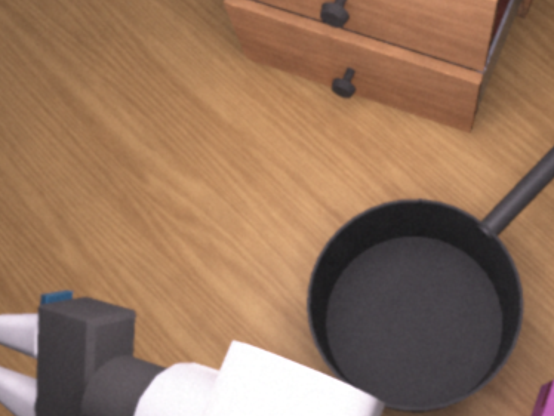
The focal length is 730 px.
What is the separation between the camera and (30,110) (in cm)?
94.1

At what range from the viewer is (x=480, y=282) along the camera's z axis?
0.772 meters

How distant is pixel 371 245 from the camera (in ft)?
2.614

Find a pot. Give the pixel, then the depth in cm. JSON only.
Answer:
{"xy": [430, 289], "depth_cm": 77.9}

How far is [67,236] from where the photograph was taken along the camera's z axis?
87.9 cm

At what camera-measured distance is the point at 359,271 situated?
799mm

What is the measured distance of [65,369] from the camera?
0.437m

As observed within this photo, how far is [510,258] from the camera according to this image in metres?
0.664

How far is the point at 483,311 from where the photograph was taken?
761 mm
